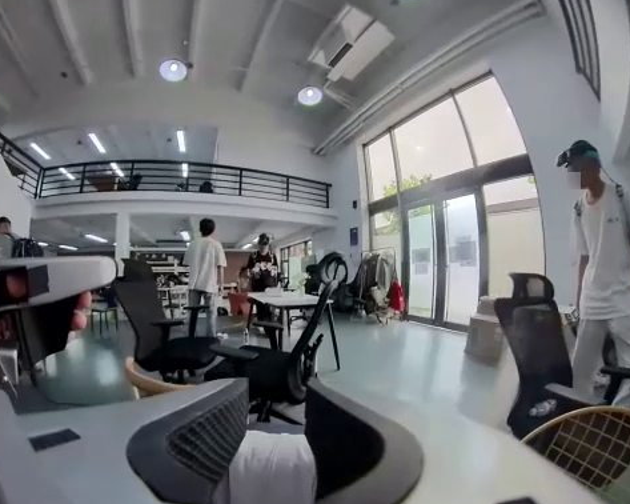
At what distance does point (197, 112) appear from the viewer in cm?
439.8

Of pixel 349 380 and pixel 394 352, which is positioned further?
pixel 394 352

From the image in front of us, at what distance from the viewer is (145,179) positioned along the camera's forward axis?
12.626ft

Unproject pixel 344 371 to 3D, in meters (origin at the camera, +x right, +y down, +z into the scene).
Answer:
(0.339, 1.222, 1.878)

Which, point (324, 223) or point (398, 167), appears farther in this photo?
point (324, 223)

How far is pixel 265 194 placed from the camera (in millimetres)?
5093

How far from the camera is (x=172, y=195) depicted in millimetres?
3753

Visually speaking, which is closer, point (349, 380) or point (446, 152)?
point (349, 380)

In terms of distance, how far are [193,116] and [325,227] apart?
189.06 inches

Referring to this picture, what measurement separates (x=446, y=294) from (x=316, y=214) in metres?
3.665

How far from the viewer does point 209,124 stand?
458.4 cm

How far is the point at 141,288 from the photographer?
117.6 centimetres

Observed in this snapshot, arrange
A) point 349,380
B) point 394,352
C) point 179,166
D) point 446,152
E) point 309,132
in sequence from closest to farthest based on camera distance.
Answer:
point 349,380 < point 394,352 < point 446,152 < point 179,166 < point 309,132

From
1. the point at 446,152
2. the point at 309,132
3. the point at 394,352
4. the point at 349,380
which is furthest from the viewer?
the point at 309,132

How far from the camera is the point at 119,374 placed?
1207 millimetres

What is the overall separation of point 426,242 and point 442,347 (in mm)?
2071

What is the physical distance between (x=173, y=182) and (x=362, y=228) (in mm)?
4774

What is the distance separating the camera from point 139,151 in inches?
195.10

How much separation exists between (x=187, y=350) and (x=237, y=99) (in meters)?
6.266

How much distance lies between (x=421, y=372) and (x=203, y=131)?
694.4 cm

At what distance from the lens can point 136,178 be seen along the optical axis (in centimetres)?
361.9

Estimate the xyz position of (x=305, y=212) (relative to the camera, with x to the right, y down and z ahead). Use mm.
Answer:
(-237, -1056, 5422)

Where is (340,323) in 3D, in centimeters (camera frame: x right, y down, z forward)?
(52.7, 139.3, 383.2)
